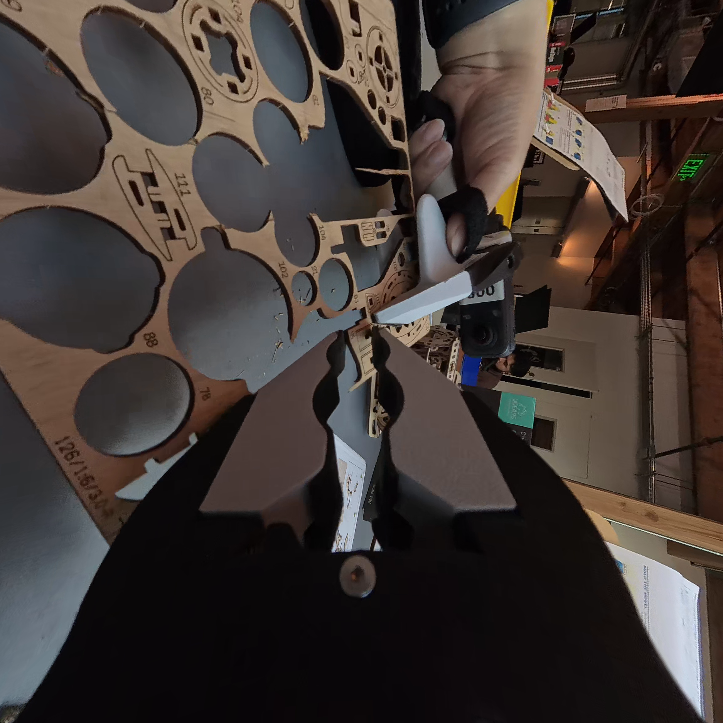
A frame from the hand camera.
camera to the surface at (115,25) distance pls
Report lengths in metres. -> Approximately 0.081 metres
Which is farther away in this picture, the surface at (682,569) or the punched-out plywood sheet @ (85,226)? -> The surface at (682,569)
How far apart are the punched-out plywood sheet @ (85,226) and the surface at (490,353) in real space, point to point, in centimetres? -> Approximately 26.9 centimetres
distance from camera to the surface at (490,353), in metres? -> Approximately 0.273 metres
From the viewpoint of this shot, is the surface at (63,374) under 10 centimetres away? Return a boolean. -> True
